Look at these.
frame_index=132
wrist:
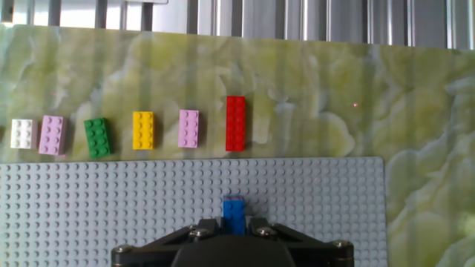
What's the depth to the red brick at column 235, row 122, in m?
roughly 0.282 m

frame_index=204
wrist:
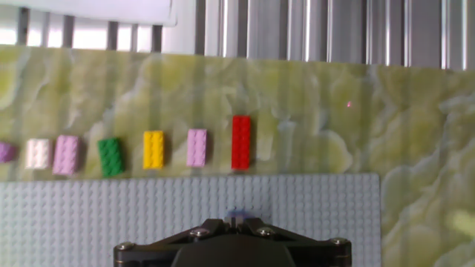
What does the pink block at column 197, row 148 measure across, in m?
roughly 0.016 m

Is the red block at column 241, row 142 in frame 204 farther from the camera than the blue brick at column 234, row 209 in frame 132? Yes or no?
yes

